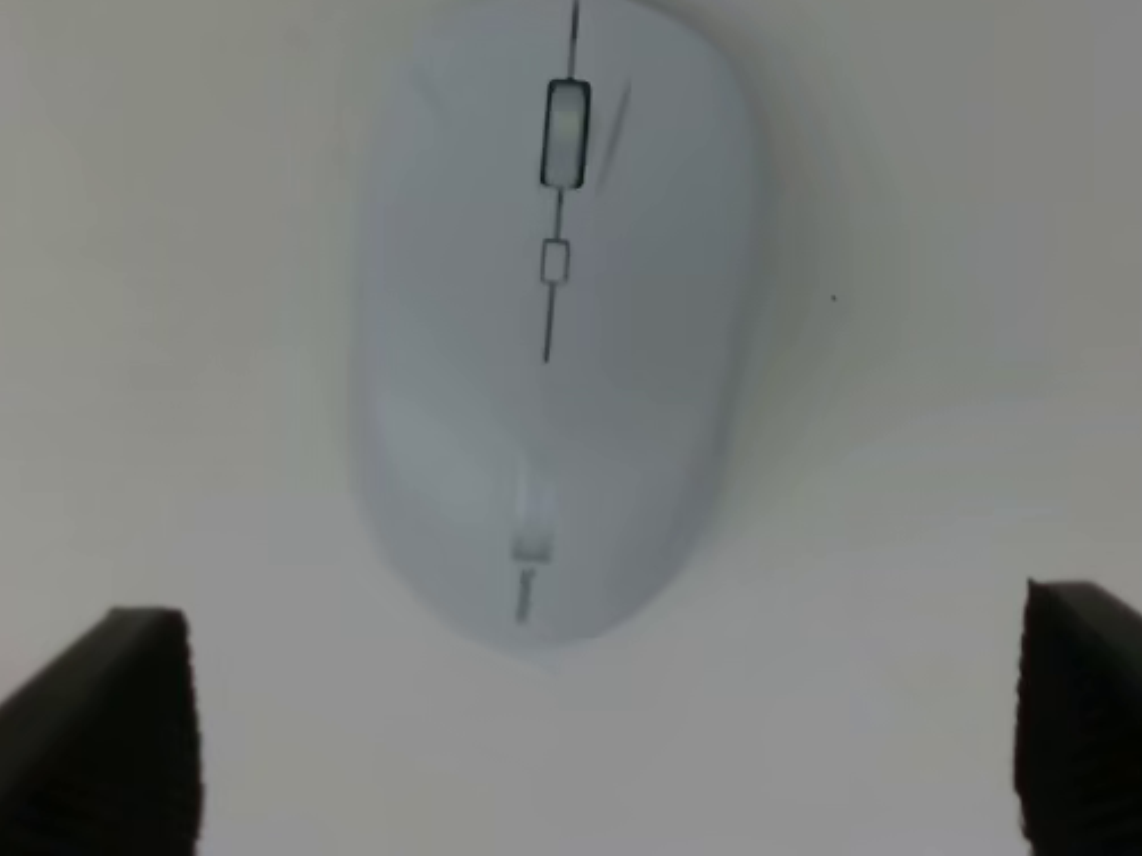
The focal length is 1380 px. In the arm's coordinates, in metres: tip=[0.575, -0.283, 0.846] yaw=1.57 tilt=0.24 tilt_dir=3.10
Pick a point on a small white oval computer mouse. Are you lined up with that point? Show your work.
Small white oval computer mouse: at (555, 312)
Where the gripper would land: (549, 396)
Gap right in the picture ~ 0.001 m
Gap up in the picture ~ 0.014 m
Picture right, in the arm's axes = (cos(yaw), sin(yaw)) = (cos(1.57), sin(1.57)) = (0.001, 1.000)
Picture up, in the arm's axes = (-sin(yaw), cos(yaw)) = (-1.000, 0.001)
Move = gap right * picture right + gap up * picture up = 0.001 * (0.001, 1.000) + 0.014 * (-1.000, 0.001) = (-0.014, 0.001) m
Goal = tip + move = (0.575, -0.283) + (-0.014, 0.001) = (0.561, -0.282) m
Distance to move = sqrt((-0.014)**2 + 0.001**2) = 0.014 m
Lined up (within 0.02 m)? 0.014 < 0.02, so yes
